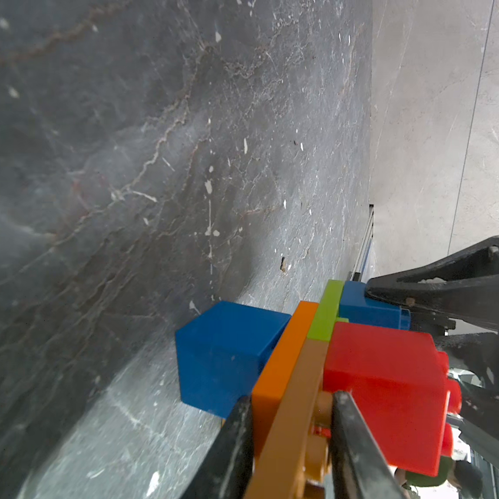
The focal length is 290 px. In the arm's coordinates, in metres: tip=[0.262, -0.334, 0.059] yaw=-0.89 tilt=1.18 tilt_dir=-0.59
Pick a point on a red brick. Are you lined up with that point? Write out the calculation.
Red brick: pixel (384, 396)
Spot straight below the gripper: (206, 387)
Gap right in the picture ~ 0.008 m
Gap up in the picture ~ 0.009 m (as if seen from straight overhead; perspective puts the point's pixel below the landing spot)
Picture right, in the arm's axes = (cos(yaw), sin(yaw)) = (cos(-0.89), sin(-0.89)) = (0.629, -0.777)
Picture up, in the arm's axes = (-sin(yaw), cos(yaw)) = (0.777, 0.629)
Move = gap right * picture right + gap up * picture up = 0.008 * (0.629, -0.777) + 0.009 * (0.777, 0.629) = (0.012, -0.001) m
New position = tip + move = (0.262, -0.334) + (0.012, -0.001) = (0.274, -0.335) m
Distance to move = sqrt(0.012**2 + (-0.001)**2) = 0.012 m
Lined up (within 0.02 m)? 0.012 < 0.02, so yes
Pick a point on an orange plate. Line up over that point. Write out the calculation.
Orange plate: pixel (282, 361)
Spot straight below the gripper: (206, 387)
Gap right in the picture ~ 0.000 m
Gap up in the picture ~ 0.018 m
Picture right, in the arm's axes = (cos(yaw), sin(yaw)) = (cos(-0.89), sin(-0.89)) = (0.629, -0.777)
Picture up, in the arm's axes = (-sin(yaw), cos(yaw)) = (0.777, 0.629)
Move = gap right * picture right + gap up * picture up = 0.000 * (0.629, -0.777) + 0.018 * (0.777, 0.629) = (0.014, 0.011) m
New position = tip + move = (0.262, -0.334) + (0.014, 0.011) = (0.276, -0.323) m
Distance to move = sqrt(0.014**2 + 0.011**2) = 0.018 m
Lined up already (within 0.02 m)? 0.018 < 0.02, so yes
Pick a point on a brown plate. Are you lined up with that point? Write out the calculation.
Brown plate: pixel (295, 433)
Spot straight below the gripper: (206, 387)
Gap right in the picture ~ -0.022 m (as if seen from straight overhead; perspective puts the point's pixel right of the landing spot)
Gap up in the picture ~ 0.015 m (as if seen from straight overhead; perspective puts the point's pixel below the landing spot)
Picture right, in the arm's axes = (cos(yaw), sin(yaw)) = (cos(-0.89), sin(-0.89)) = (0.629, -0.777)
Picture up, in the arm's axes = (-sin(yaw), cos(yaw)) = (0.777, 0.629)
Move = gap right * picture right + gap up * picture up = -0.022 * (0.629, -0.777) + 0.015 * (0.777, 0.629) = (-0.002, 0.027) m
New position = tip + move = (0.262, -0.334) + (-0.002, 0.027) = (0.260, -0.307) m
Distance to move = sqrt((-0.002)**2 + 0.027**2) = 0.027 m
Lined up (within 0.02 m)? 0.027 >= 0.02, so no
